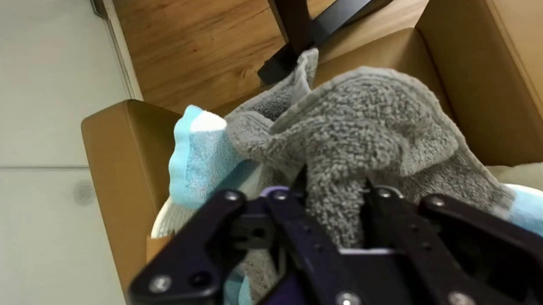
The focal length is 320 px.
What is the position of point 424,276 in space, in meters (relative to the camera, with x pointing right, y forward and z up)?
(0.039, 0.082, -0.032)

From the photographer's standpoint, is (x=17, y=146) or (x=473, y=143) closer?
(x=473, y=143)

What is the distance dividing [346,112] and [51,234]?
901mm

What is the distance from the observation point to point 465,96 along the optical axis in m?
0.59

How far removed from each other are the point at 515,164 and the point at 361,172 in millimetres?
493

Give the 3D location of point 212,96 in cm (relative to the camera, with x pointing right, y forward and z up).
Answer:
(-22.2, 120.4, 21.1)

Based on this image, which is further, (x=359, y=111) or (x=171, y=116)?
(x=171, y=116)

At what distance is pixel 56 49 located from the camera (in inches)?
40.21

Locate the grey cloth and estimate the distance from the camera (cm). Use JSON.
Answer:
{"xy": [365, 121], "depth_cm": 15.0}

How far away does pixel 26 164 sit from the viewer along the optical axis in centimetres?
80.2

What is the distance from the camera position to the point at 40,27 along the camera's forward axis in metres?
0.99

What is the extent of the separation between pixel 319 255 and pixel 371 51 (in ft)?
2.29

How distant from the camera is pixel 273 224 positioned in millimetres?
100

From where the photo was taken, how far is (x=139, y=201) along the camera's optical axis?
0.50m

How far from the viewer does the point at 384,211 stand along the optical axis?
12.0 centimetres

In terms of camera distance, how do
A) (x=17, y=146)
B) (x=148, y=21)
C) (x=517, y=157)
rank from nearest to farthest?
(x=517, y=157), (x=17, y=146), (x=148, y=21)

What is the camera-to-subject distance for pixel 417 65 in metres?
0.67

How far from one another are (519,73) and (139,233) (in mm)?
586
